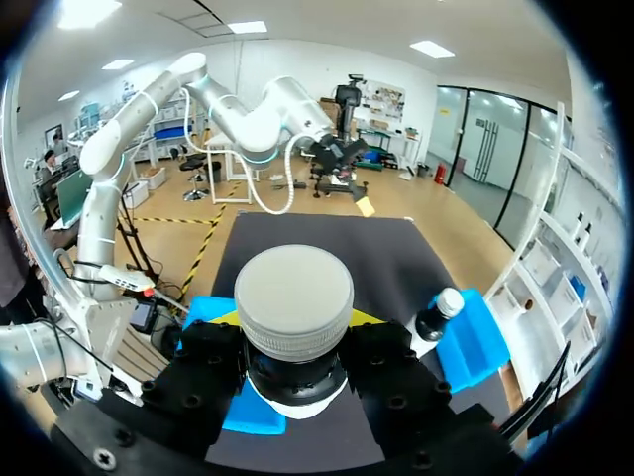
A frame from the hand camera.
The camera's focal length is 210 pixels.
[request] Pick the farther one: the surface at (427, 174) or the surface at (441, 199).
(a) the surface at (427, 174) (b) the surface at (441, 199)
[reply] (a)
[request] What's the length of the vector from the surface at (427, 174) to the surface at (346, 133)?
(a) 294 centimeters (b) 456 centimeters
[reply] (a)
[request] What's the distance to the surface at (346, 133) from the camera position?
(a) 106 centimeters (b) 22 centimeters (c) 230 centimeters (d) 49 centimeters
[reply] (c)
[request] depth from camera for the surface at (141, 187)
(a) 135 centimeters (b) 201 centimeters (c) 300 centimeters
[reply] (b)
[request] Estimate the true distance between the surface at (388, 80) and the surface at (473, 161).
(a) 529 centimeters (b) 240 centimeters (c) 786 centimeters (d) 356 centimeters
[reply] (b)
[request] The surface at (159, 201) and the surface at (388, 80): which one is nearer to the camera?
(a) the surface at (159, 201) (b) the surface at (388, 80)
[reply] (a)
[request] Could you estimate how far the surface at (473, 161) is from the camera?
(a) 192 centimeters (b) 449 centimeters (c) 294 centimeters (d) 126 centimeters
[reply] (c)
